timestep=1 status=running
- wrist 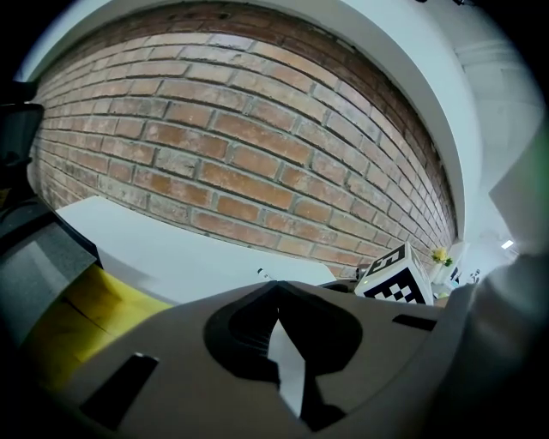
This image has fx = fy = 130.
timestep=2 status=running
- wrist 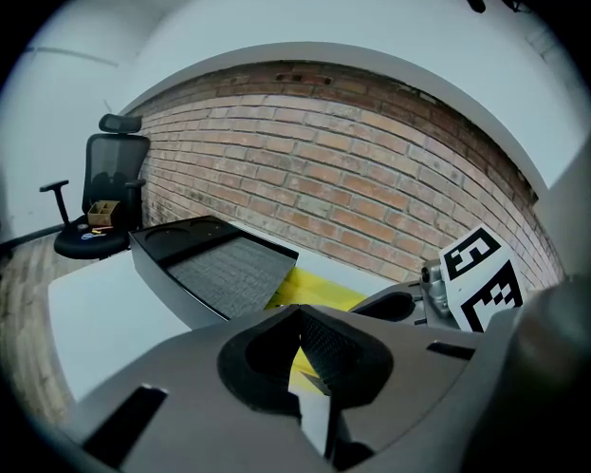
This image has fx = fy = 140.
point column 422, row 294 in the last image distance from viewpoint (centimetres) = 12.3
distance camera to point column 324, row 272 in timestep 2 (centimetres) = 40.6
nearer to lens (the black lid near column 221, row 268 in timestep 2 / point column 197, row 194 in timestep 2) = black lid near column 221, row 268 in timestep 2
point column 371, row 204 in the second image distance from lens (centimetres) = 43.0
